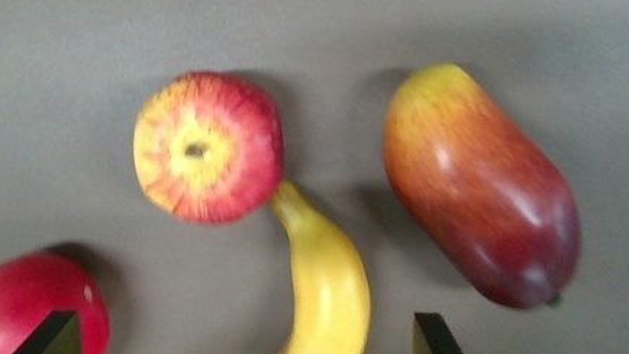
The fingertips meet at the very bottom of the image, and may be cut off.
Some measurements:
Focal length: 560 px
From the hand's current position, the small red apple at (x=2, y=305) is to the left.
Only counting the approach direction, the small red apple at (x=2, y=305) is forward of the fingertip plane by 0.09 meters.
